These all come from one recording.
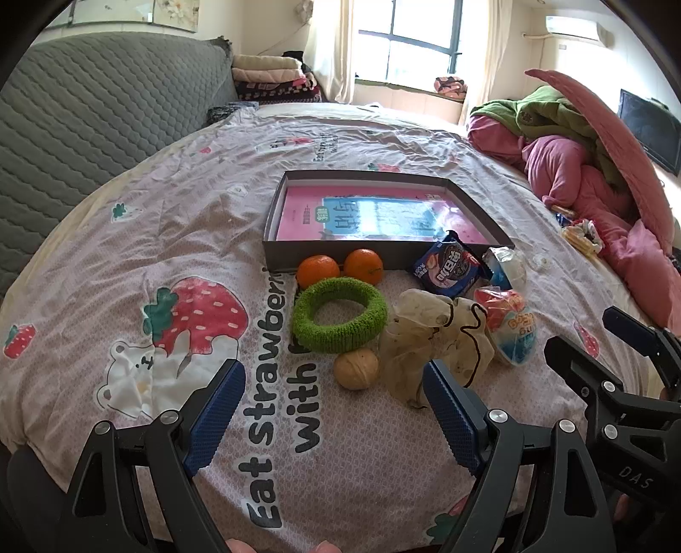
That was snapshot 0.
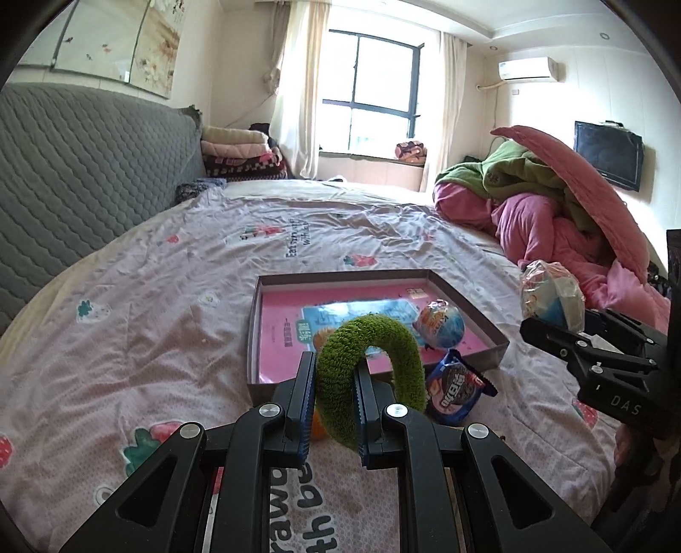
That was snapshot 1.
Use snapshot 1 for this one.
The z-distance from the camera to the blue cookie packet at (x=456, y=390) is 214 mm.
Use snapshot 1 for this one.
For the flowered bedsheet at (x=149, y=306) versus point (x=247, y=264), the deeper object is point (x=247, y=264).
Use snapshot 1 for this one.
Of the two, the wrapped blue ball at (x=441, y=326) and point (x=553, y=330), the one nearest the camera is point (x=553, y=330).
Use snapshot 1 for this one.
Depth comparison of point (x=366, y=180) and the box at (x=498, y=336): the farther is point (x=366, y=180).
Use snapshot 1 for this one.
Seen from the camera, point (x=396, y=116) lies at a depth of 3049 mm.
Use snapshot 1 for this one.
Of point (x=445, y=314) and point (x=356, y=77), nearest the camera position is point (x=445, y=314).
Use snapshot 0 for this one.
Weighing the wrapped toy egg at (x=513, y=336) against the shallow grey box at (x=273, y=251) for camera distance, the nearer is the wrapped toy egg.
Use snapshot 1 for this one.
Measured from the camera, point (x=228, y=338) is 305 mm away.
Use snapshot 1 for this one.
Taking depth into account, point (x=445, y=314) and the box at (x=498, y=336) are 90 mm apart.
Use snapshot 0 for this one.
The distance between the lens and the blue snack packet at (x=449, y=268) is 238 mm.
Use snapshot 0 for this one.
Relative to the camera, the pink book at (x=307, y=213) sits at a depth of 358 mm.
